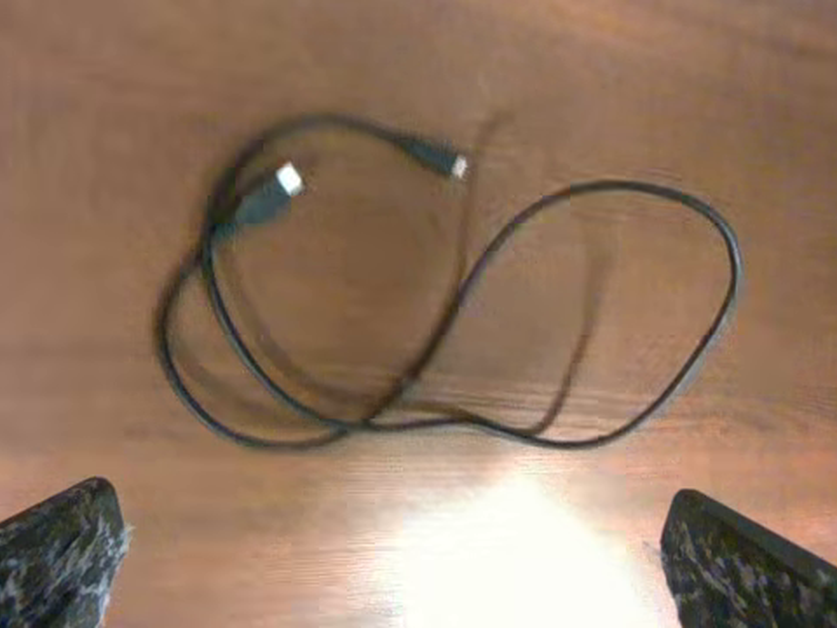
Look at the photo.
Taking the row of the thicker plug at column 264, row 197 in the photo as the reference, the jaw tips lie below it.
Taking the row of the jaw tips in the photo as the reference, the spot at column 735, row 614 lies below it.
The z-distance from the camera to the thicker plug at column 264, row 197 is 30.9cm.
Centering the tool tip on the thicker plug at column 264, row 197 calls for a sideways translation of 7.6cm left.
